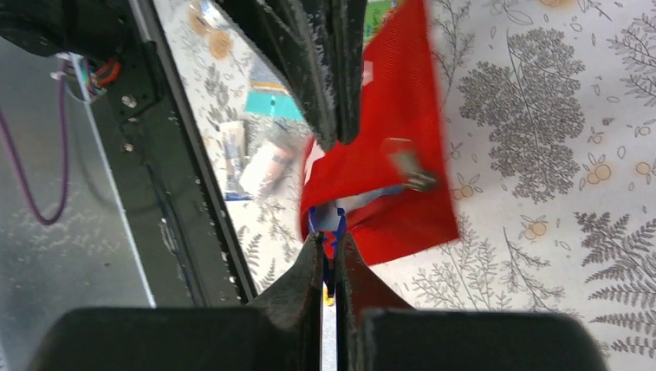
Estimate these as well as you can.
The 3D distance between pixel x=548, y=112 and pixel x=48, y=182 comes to 23.7 inches.
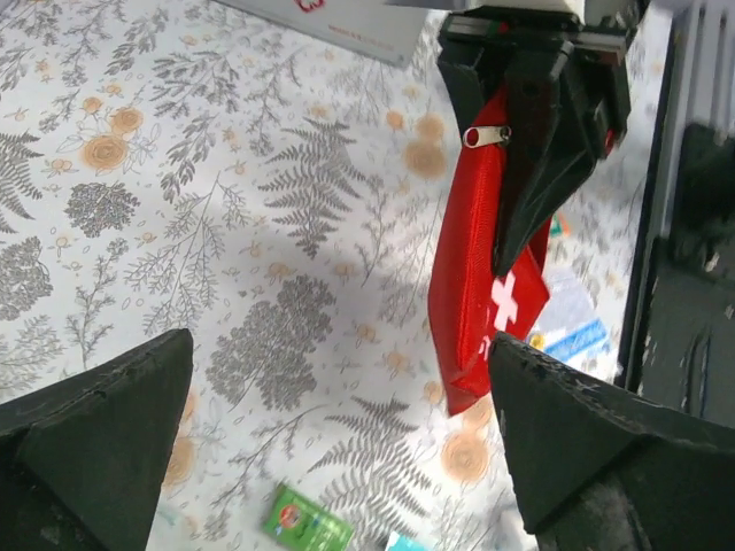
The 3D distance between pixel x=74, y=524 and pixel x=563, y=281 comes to 17.8 inches.
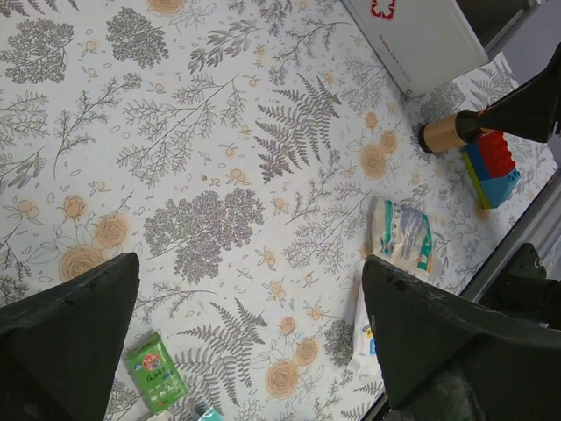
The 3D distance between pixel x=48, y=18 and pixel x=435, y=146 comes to 18.7 inches.
